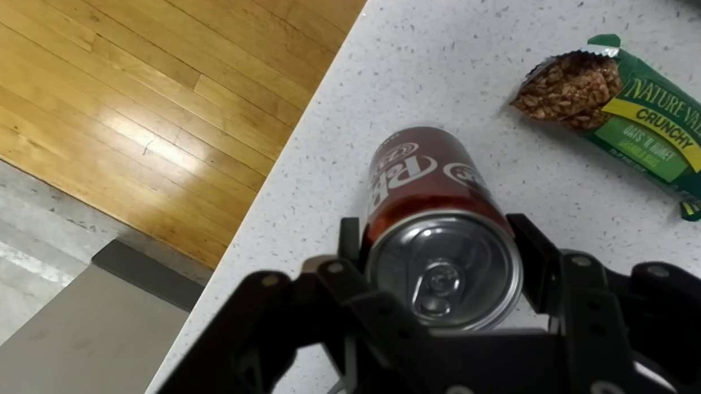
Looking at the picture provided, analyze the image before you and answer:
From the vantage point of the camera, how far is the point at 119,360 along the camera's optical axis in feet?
3.666

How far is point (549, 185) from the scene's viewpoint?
0.245 metres

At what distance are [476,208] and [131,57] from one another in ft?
4.001

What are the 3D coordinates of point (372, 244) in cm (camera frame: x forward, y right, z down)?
(14.9, 0.8, 1.7)

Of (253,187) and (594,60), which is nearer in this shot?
(594,60)

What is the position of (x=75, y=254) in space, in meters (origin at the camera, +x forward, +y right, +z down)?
(1.438, -0.941, 0.198)

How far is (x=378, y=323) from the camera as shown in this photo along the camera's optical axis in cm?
8.9

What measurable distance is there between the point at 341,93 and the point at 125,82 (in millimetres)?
1131

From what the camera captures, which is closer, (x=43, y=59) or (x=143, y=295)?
(x=43, y=59)

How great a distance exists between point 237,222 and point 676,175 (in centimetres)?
122.8

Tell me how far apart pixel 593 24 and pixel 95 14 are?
4.021 ft

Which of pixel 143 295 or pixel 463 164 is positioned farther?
pixel 143 295

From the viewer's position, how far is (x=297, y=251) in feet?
0.936

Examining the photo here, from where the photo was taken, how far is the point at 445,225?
14.2 cm

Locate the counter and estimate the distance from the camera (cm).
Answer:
(307, 182), 26.1 cm

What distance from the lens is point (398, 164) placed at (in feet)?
0.609

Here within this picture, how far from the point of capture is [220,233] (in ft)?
4.403

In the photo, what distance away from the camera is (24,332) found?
105.0 centimetres

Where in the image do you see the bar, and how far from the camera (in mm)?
[643,119], 199 mm
